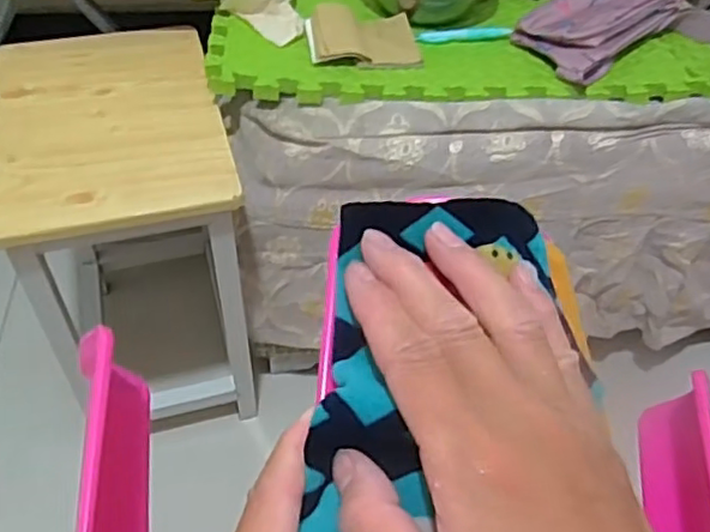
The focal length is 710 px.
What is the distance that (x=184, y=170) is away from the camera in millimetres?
720

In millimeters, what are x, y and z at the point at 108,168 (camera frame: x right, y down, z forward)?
(-249, -99, 726)

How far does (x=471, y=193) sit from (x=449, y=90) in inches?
4.83

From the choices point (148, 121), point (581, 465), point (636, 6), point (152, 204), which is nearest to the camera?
point (581, 465)

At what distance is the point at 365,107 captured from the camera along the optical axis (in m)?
0.801

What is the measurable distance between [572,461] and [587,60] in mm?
726

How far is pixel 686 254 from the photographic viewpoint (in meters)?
0.940

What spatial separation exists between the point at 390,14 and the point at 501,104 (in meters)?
0.232

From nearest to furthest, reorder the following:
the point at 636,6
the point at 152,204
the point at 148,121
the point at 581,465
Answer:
the point at 581,465 → the point at 152,204 → the point at 148,121 → the point at 636,6

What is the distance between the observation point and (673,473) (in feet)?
1.514

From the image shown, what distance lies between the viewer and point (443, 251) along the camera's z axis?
0.815ft

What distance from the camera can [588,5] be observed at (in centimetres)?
91.9

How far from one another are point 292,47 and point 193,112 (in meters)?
0.148

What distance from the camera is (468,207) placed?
0.259 meters

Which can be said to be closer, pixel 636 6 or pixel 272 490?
pixel 272 490

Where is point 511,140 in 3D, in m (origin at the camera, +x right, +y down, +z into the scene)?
(0.180, -0.144, 0.807)

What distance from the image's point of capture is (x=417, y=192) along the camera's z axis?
0.832 metres

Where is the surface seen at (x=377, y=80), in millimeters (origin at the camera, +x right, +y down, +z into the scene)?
(26, -214, 815)

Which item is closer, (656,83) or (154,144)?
(154,144)

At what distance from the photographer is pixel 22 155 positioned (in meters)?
0.730

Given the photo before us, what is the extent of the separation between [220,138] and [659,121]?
0.506 metres

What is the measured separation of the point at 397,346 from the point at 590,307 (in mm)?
856

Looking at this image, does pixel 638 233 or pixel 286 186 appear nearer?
pixel 286 186
